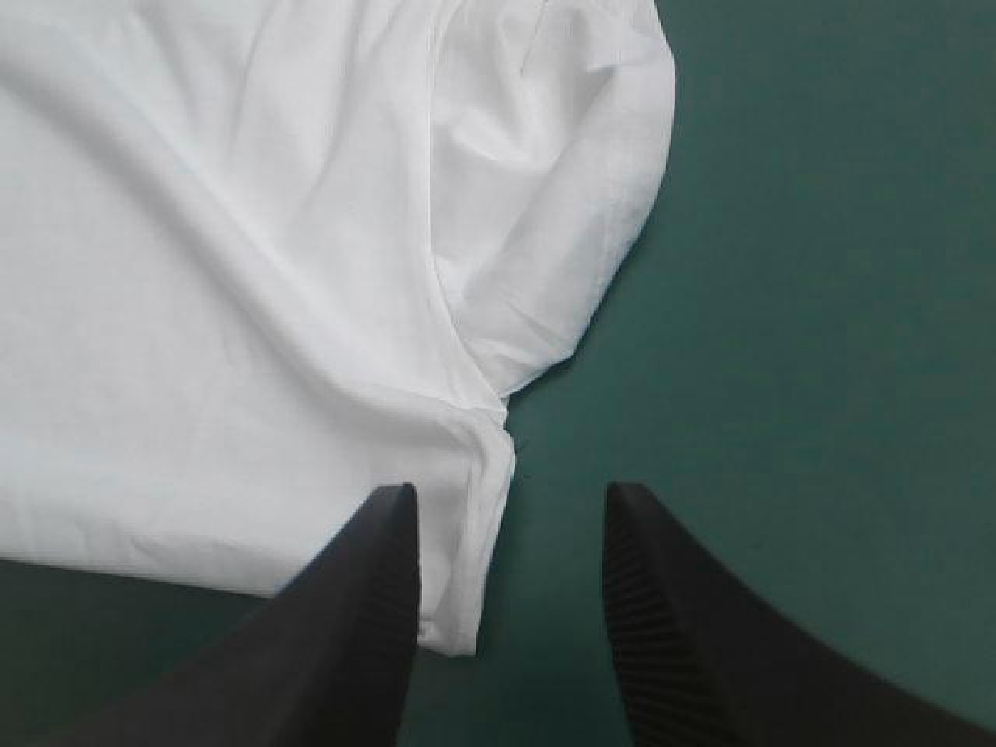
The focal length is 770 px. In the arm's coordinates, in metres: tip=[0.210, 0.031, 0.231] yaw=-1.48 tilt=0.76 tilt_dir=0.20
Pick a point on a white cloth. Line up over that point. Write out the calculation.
White cloth: pixel (305, 229)
Where the gripper would land: (537, 604)
Offset right in the image ≈ -0.096 m
Offset up in the image ≈ 0.146 m
Image right, in the arm's axes = (cos(yaw), sin(yaw)) = (cos(-1.48), sin(-1.48)) = (0.091, -0.996)
Image up, in the arm's axes = (-sin(yaw), cos(yaw)) = (0.996, 0.091)
Move = offset right × image right + offset up × image up = -0.096 × (0.091, -0.996) + 0.146 × (0.996, 0.091) = (0.137, 0.109) m
Goal = tip + move = (0.210, 0.031) + (0.137, 0.109) = (0.347, 0.140) m
Distance to move = √(0.137² + 0.109²) = 0.175 m
Lined up before moving (within 0.02 m)? 0.175 ≥ 0.02, so no
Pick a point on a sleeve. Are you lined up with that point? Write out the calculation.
Sleeve: pixel (554, 89)
Where the gripper would land: (537, 604)
Offset right in the image ≈ 0.008 m
Offset up in the image ≈ 0.211 m
Image right, in the arm's axes = (cos(yaw), sin(yaw)) = (cos(-1.48), sin(-1.48)) = (0.091, -0.996)
Image up, in the arm's axes = (-sin(yaw), cos(yaw)) = (0.996, 0.091)
Move = offset right × image right + offset up × image up = 0.008 × (0.091, -0.996) + 0.211 × (0.996, 0.091) = (0.211, 0.011) m
Goal = tip + move = (0.210, 0.031) + (0.211, 0.011) = (0.421, 0.042) m
Distance to move = √(0.211² + 0.011²) = 0.211 m
Lined up (within 0.02 m)? 0.211 ≥ 0.02, so no
